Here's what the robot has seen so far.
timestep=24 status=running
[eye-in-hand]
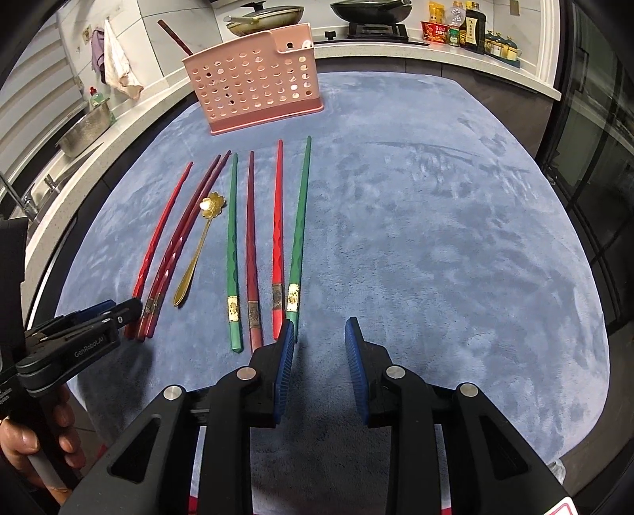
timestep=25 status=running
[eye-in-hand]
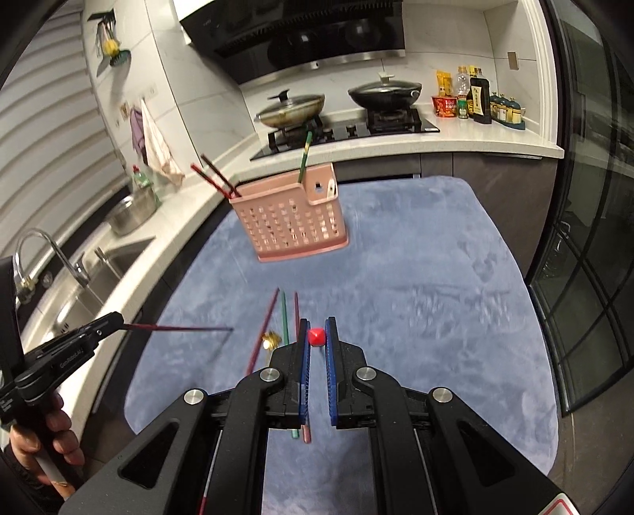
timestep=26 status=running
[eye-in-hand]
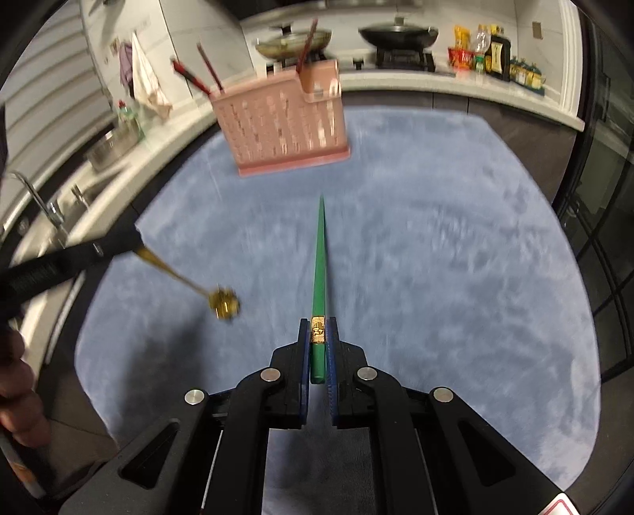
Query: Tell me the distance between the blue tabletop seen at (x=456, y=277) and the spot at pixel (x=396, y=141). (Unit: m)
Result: 0.271
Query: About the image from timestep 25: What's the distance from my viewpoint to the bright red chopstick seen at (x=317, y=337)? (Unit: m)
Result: 0.114
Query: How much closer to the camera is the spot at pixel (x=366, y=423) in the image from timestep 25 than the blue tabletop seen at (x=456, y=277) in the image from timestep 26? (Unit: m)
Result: 0.135
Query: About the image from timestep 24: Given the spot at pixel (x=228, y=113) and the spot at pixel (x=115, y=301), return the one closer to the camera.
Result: spot at pixel (x=115, y=301)
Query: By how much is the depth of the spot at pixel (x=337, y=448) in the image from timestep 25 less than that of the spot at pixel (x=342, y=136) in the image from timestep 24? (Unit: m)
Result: 0.046
